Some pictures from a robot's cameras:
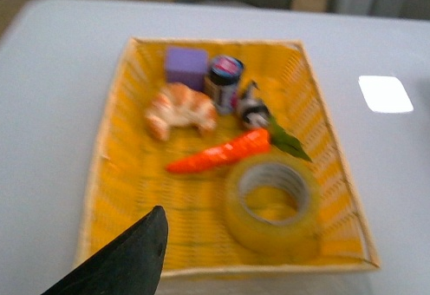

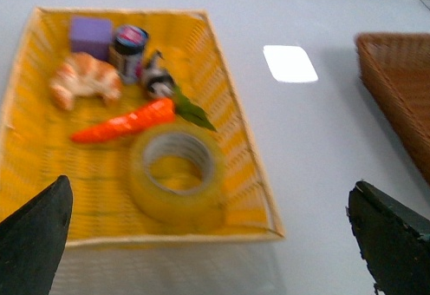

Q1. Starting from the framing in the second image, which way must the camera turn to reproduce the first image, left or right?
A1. Left

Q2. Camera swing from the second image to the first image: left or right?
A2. Left

